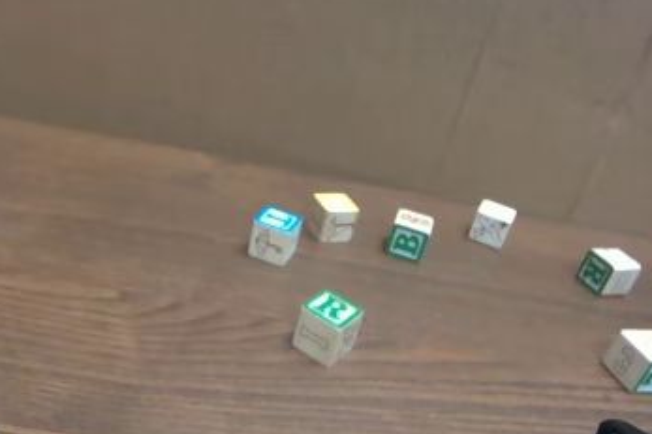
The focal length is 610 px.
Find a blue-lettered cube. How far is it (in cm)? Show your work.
Position in the image: (275, 224)
Opposite edges: (268, 262), (281, 209)
Apparent span = √((281 − 268)² + (262 − 209)²) = 55 px
Physical span ≈ 4.1 cm
Distance from the camera = focal length × physical span / apparent span = 610 × 4.1 / 55 = 45.5 cm
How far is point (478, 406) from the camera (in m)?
0.36
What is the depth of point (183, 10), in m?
0.56
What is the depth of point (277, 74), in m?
0.58
